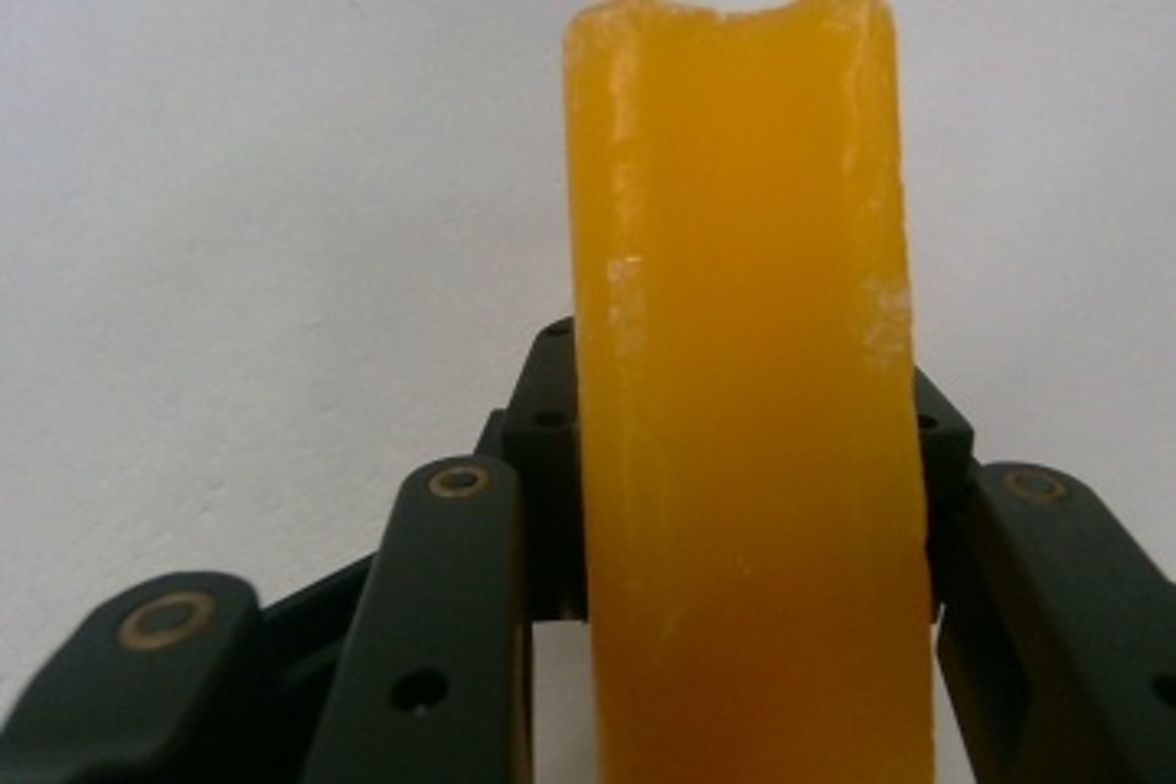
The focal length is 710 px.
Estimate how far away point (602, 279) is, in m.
0.072
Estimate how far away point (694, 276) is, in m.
0.071
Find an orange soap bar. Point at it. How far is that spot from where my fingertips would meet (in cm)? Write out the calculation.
Where the fingertips would meet: at (691, 361), depth ≈ 10.8 cm
Orange soap bar: at (752, 498), depth ≈ 7.2 cm
Forward = object depth - fingertip depth = 7.2 - 10.8 = -3.6 cm
Right of the fingertips ≈ 0.5 cm
Down from the fingertips ≈ 1.5 cm
Straight-line distance = √(forward² + right² + down²) = √((-3.6)² + 0.5² + 1.5²) = 3.9 cm
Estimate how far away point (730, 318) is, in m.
0.072
